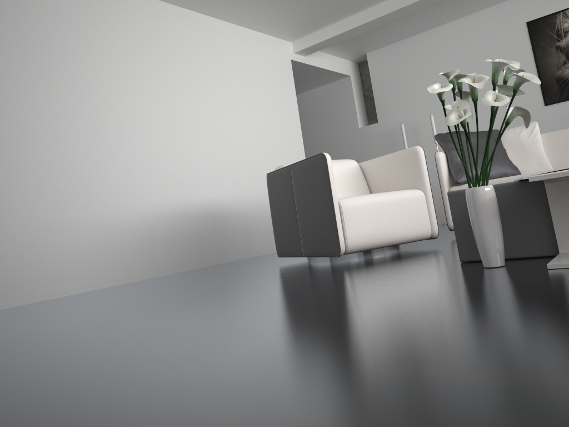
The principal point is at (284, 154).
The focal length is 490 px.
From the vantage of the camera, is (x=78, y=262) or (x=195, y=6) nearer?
(x=78, y=262)

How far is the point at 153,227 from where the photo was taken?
405 centimetres

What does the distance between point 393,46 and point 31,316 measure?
5569mm

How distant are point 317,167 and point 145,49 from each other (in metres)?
2.25

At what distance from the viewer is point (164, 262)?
406 cm

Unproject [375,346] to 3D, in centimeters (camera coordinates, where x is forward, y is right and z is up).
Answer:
(102, 19, -40)

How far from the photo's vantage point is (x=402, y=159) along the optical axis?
330 cm

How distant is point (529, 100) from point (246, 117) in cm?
325

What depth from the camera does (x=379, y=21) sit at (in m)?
5.51

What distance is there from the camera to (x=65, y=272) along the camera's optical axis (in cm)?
343

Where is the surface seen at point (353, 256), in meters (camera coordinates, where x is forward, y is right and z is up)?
(3.02, 0.43, -0.63)

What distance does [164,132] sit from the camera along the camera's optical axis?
4.33 meters

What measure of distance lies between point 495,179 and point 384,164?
2.67 feet

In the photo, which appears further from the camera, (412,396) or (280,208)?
(280,208)

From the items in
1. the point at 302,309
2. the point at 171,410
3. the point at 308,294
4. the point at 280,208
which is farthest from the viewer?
the point at 280,208

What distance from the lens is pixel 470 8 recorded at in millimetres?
5858

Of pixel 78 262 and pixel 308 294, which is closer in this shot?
pixel 308 294

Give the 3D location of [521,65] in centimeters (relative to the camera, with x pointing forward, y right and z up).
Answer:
(568, 275, 104)

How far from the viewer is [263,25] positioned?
5510 mm

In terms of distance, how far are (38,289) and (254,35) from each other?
3.50 m

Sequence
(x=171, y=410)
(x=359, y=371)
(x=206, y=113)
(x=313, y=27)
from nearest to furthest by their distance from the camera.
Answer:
1. (x=171, y=410)
2. (x=359, y=371)
3. (x=206, y=113)
4. (x=313, y=27)

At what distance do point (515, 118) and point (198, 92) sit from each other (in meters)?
3.66

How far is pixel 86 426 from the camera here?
79 cm
